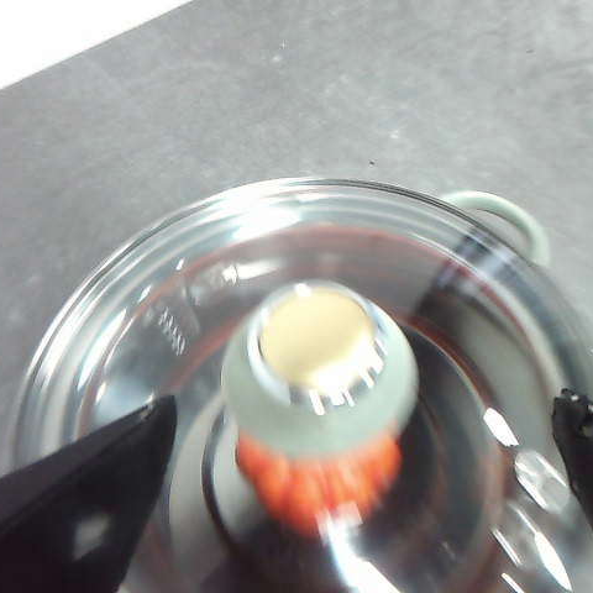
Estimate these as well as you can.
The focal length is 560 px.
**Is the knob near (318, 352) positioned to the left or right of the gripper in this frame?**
left

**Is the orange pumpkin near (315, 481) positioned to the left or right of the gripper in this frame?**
left

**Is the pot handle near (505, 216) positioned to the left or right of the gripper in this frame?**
right

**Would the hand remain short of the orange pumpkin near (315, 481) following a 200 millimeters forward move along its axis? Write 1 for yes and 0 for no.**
0

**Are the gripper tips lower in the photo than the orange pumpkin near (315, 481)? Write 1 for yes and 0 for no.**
0

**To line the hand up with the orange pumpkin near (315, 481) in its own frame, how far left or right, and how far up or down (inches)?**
0.9 inches left, 3.7 inches down

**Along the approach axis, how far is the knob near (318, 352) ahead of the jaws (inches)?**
~2.1 inches

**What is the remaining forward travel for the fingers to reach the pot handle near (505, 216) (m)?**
~0.186 meters

